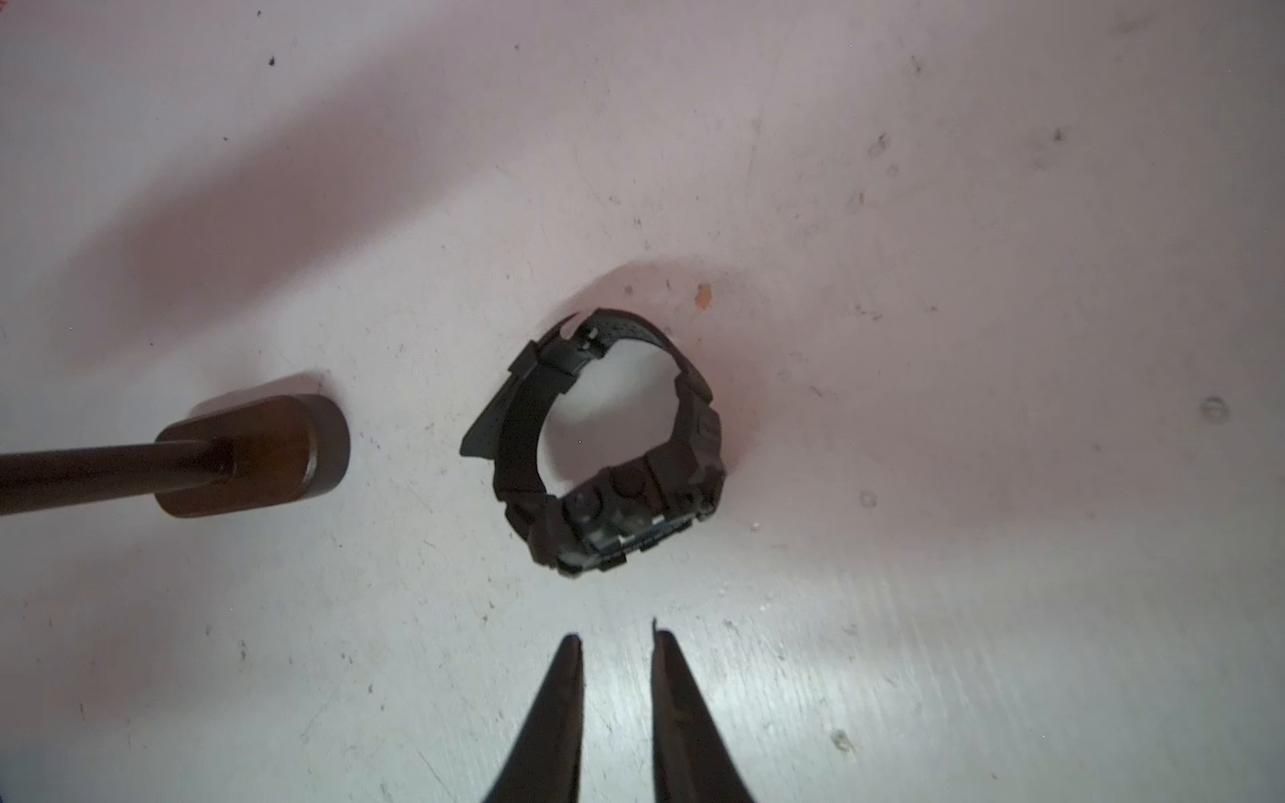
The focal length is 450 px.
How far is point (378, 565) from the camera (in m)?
0.206
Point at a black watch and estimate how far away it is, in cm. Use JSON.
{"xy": [644, 497], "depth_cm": 11.6}
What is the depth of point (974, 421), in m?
0.126
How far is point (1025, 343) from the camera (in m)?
0.122
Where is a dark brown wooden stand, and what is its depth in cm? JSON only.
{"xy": [261, 453], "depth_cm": 20.8}
